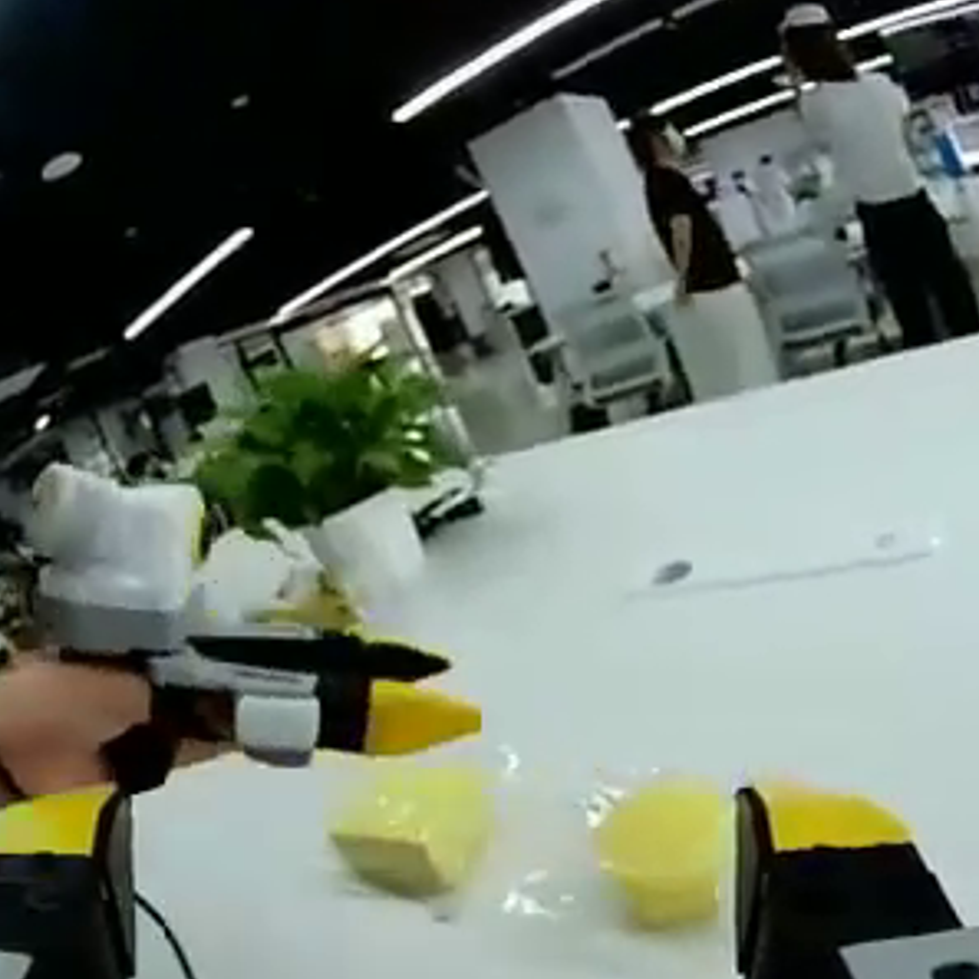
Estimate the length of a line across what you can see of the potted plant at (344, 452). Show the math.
Real size ≈ 25.6 cm
Edges: (298, 530), (396, 366)
Size in the image = sqrt((396 - 298)^2 + (530 - 366)^2) = 191 px
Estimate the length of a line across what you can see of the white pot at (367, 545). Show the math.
Real size ≈ 12.9 cm
Edges: (327, 571), (413, 528)
Size in the image = sqrt((413 - 327)^2 + (571 - 528)^2) = 96 px
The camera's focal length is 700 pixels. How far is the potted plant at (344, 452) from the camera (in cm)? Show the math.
Distance = focal length * real size / size in the image = 700 * 25.6 / 191 = 93.8 cm
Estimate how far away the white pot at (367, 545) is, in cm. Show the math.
Distance = focal length * real size / size in the image = 700 * 12.9 / 96 = 94.1 cm
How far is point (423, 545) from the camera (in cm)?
107.8
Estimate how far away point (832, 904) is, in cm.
6.2
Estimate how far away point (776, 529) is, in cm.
60.5
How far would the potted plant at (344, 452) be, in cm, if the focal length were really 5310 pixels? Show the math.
Distance = focal length * real size / size in the image = 5310 * 25.6 / 191 = 711.7 cm
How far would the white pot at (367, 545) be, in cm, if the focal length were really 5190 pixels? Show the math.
Distance = focal length * real size / size in the image = 5190 * 12.9 / 96 = 697.4 cm
